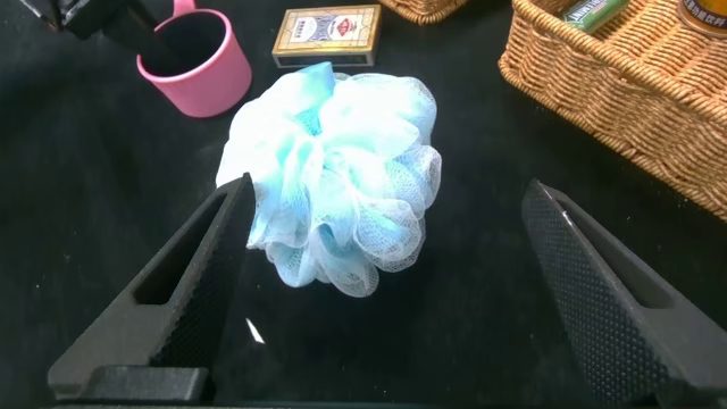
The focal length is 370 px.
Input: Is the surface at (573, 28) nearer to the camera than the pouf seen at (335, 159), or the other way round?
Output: The pouf seen at (335, 159).
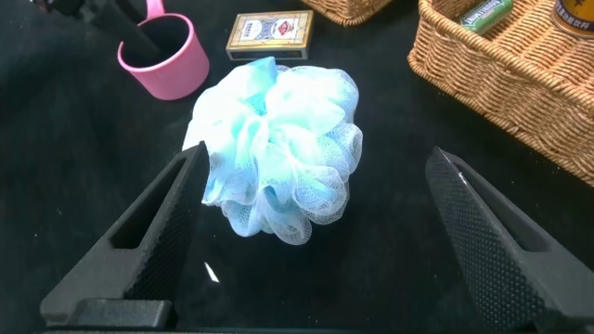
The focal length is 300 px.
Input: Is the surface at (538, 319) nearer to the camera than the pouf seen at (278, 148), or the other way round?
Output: The surface at (538, 319).
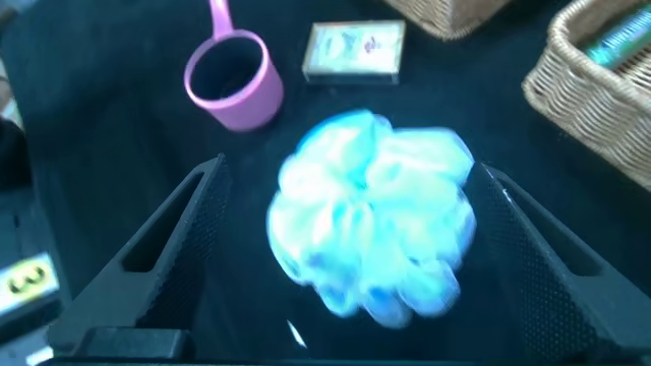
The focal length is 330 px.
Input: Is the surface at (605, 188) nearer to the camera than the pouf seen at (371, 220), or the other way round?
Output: The pouf seen at (371, 220).
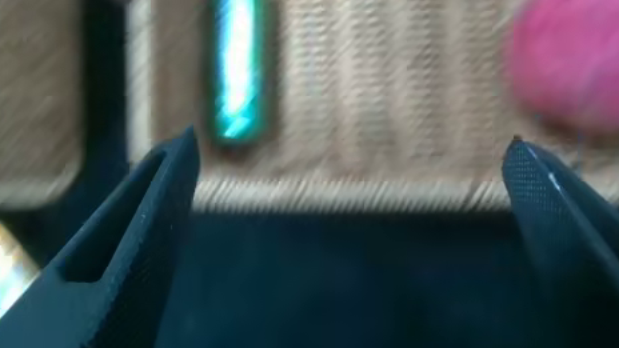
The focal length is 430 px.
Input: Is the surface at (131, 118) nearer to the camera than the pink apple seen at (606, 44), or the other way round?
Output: The pink apple seen at (606, 44).
